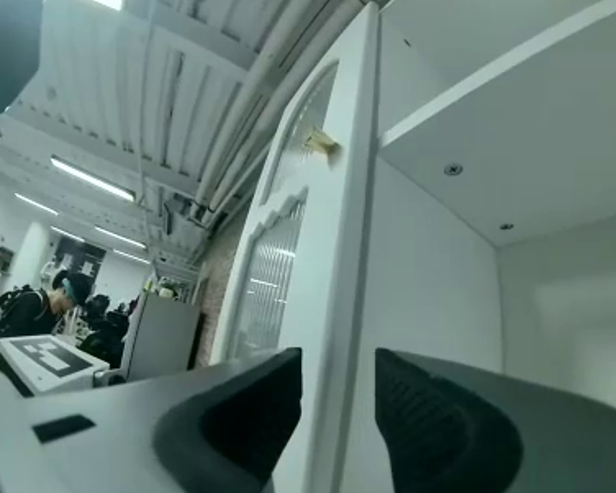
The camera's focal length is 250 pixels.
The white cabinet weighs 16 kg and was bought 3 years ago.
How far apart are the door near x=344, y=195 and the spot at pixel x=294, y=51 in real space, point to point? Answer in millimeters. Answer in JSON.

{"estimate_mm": 1516}

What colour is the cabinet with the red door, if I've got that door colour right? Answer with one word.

White

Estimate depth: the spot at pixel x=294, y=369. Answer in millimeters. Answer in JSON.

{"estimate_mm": 96}

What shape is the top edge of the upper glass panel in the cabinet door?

It is curved like an arch.

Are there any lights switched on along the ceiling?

Yes, several long ceiling lights are glowing.

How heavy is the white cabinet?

The white cabinet weighs 16 kg.

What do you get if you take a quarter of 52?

It's 13

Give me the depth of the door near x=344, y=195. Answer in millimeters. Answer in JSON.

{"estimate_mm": 147}

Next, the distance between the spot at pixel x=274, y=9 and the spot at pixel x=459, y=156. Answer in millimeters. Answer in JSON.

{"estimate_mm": 1468}

